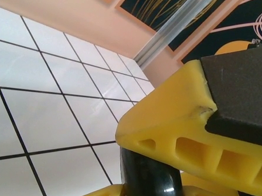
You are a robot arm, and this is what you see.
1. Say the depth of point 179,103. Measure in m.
0.068 metres
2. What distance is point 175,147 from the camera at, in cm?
7.0 centimetres
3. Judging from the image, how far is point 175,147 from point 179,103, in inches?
0.5 inches
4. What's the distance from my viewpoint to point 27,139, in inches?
11.0 inches
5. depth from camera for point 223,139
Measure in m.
0.059 metres
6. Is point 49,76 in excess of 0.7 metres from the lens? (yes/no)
no
